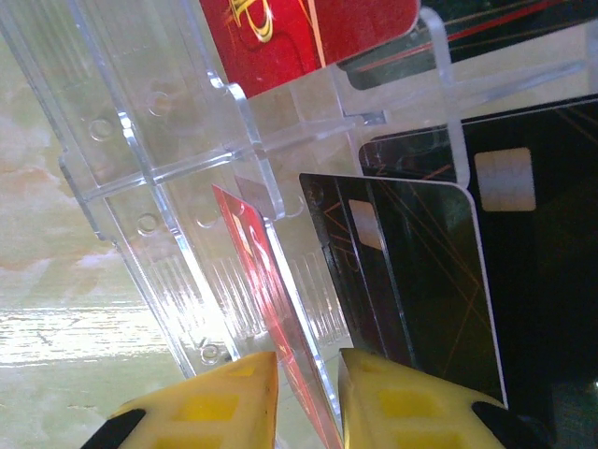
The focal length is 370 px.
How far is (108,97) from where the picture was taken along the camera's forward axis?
124 mm

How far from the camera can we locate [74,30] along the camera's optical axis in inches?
4.59

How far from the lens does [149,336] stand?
0.491ft

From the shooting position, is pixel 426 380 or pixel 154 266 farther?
pixel 154 266

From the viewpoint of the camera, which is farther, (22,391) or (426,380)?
(22,391)

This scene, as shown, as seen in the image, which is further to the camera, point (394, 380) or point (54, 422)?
point (54, 422)

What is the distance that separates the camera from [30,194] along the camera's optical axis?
0.126 meters

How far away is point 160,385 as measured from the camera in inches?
6.17

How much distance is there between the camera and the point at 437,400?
6.7 centimetres

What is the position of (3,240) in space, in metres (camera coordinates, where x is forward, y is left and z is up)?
(0.129, 0.107, -0.006)

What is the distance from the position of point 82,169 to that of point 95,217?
0.018m

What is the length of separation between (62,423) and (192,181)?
0.386 feet

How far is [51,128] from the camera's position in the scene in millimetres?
123

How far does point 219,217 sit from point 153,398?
0.082m

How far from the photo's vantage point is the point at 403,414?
0.236ft

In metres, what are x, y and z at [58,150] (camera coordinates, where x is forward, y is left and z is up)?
(0.125, 0.084, 0.026)

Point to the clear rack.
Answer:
(140, 140)

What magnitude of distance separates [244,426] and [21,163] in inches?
4.75
